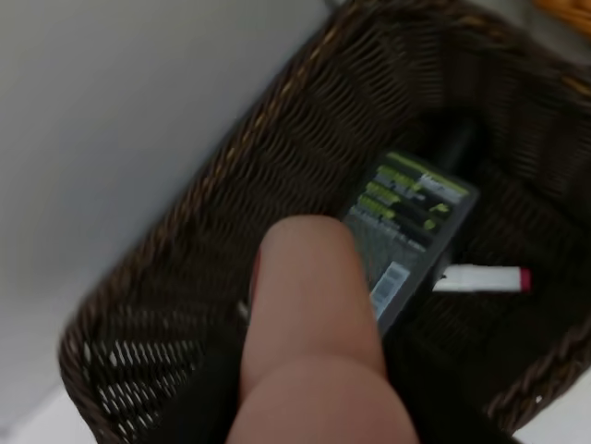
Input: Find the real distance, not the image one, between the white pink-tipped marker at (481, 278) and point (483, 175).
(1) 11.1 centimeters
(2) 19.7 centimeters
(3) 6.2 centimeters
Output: 3
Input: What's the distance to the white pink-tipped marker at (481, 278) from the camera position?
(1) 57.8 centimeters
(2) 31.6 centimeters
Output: 2
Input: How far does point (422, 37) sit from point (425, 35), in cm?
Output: 0.2 centimeters.
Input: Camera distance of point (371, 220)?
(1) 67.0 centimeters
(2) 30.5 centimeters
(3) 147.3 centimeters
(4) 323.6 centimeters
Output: 2
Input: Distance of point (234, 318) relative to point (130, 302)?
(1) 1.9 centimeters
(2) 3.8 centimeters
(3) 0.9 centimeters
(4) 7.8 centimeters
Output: 4
